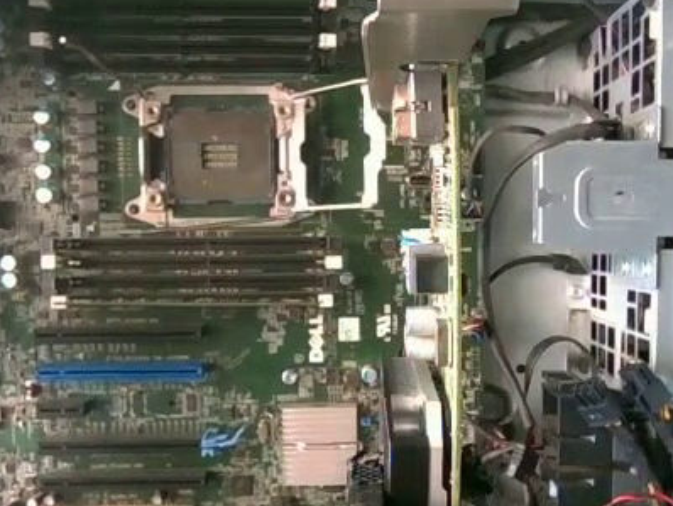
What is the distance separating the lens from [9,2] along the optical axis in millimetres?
369

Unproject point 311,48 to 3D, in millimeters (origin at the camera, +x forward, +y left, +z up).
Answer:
(361, 12, 109)

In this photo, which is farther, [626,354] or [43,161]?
[43,161]

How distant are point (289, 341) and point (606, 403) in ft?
0.56

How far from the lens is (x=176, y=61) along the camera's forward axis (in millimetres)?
367

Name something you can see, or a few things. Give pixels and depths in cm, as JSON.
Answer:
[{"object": "gpu", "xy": [421, 444], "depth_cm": 12.6}, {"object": "motherboard", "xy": [188, 295], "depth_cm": 36.8}]

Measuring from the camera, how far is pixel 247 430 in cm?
36.9

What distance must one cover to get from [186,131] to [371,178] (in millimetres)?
112

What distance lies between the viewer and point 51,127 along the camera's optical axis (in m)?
0.37

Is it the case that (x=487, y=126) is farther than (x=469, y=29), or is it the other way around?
(x=487, y=126)

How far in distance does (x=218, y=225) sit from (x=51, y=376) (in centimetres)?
12.1

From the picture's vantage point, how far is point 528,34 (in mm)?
375

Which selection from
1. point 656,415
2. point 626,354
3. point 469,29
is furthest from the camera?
point 626,354

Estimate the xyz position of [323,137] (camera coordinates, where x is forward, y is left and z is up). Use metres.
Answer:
(0.367, 0.006, 0.062)

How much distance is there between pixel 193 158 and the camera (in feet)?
1.20

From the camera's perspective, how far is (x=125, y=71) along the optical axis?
36.9 cm

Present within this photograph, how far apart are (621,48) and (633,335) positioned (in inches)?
5.66

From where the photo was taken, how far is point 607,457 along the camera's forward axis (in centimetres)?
28.9
